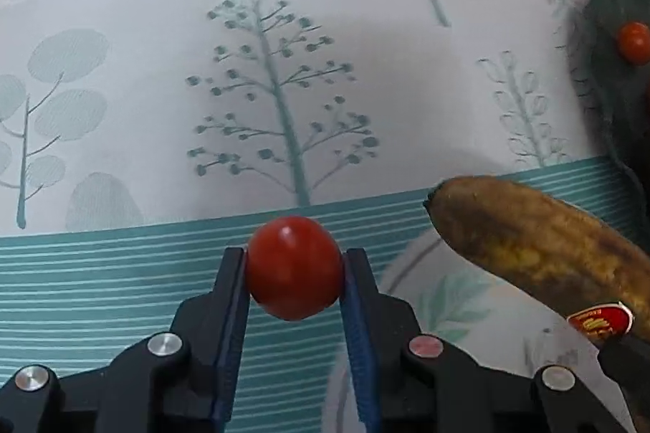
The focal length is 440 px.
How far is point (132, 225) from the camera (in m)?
0.177
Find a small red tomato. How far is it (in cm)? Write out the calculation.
Pixel: (295, 269)
Endpoints: (294, 216), (294, 320)
Size in pixels = 320 - 216 = 104 px
True size ≈ 2.8 cm
Distance = focal length × true size / size in pixels = 440 × 2.8 / 104 = 11.8 cm
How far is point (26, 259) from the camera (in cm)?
16.6
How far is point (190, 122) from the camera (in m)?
0.196
